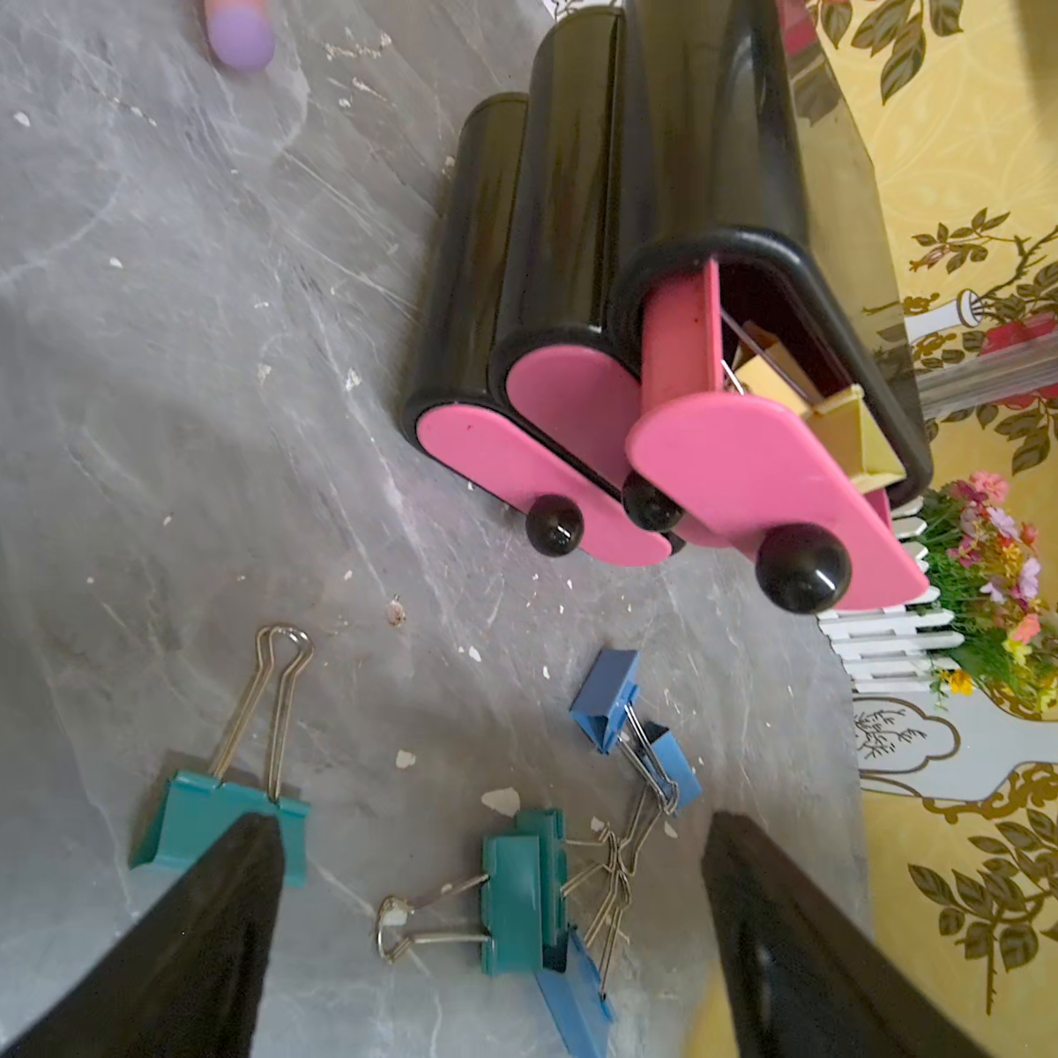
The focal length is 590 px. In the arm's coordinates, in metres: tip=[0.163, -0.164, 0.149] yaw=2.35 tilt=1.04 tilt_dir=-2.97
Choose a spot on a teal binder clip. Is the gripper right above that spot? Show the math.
Teal binder clip: pixel (207, 802)
Spot straight below the gripper: (185, 788)
Gap right in the picture ≈ 0.007 m
Gap up in the picture ≈ -0.004 m
Picture right, in the arm's axes = (cos(yaw), sin(yaw)) = (cos(2.35), sin(2.35)) = (-0.703, 0.711)
Picture up, in the arm's axes = (-sin(yaw), cos(yaw)) = (-0.711, -0.703)
Move = gap right * picture right + gap up * picture up = 0.007 * (-0.703, 0.711) + (-0.004) * (-0.711, -0.703) = (-0.002, 0.008) m
New position = tip + move = (0.163, -0.164) + (-0.002, 0.008) = (0.161, -0.156) m
Length of the move = sqrt((-0.002)^2 + 0.008^2) = 0.008 m
Lined up (within 0.02 m)? 0.008 < 0.02, so yes
